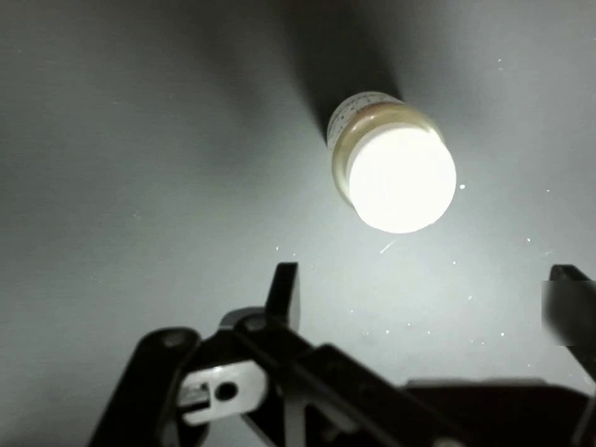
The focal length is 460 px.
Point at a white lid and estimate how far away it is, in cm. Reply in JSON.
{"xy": [400, 171], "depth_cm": 16.8}
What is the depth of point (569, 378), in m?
0.350
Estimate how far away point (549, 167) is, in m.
0.289
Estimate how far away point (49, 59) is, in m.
0.248
